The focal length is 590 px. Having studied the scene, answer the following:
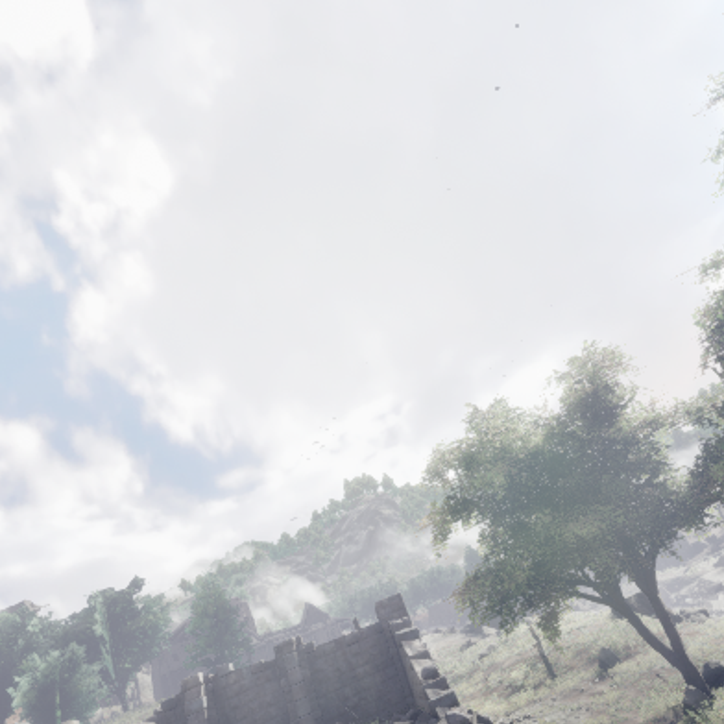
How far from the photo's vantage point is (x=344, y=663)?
88.1 feet

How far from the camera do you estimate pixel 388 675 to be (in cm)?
2663

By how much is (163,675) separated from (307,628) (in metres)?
23.0

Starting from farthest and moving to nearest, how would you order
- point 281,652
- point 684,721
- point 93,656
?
point 93,656, point 281,652, point 684,721

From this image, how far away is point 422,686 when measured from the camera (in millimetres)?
20152

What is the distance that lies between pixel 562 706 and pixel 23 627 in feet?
170

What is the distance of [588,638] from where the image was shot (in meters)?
25.1

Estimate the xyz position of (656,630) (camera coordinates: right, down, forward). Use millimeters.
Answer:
(11595, 10617, 24130)

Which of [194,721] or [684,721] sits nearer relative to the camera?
[684,721]

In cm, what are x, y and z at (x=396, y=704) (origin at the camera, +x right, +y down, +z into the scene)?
(141, 1483, 2608)

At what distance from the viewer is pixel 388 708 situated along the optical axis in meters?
26.0

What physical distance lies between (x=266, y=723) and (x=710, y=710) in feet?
61.3

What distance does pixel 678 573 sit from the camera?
72.0m

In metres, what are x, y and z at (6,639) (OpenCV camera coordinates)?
(-32.33, 25.15, 53.04)

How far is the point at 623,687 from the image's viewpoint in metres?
19.2

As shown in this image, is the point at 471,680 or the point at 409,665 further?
the point at 471,680

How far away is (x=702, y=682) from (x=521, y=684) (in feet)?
37.6

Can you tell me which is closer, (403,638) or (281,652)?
(403,638)

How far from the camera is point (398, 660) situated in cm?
2664

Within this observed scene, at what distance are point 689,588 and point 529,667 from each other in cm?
5063

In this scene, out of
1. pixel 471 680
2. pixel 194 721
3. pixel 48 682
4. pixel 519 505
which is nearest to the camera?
pixel 519 505

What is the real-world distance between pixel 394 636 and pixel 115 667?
41300 millimetres

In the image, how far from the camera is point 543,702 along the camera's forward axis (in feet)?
66.9
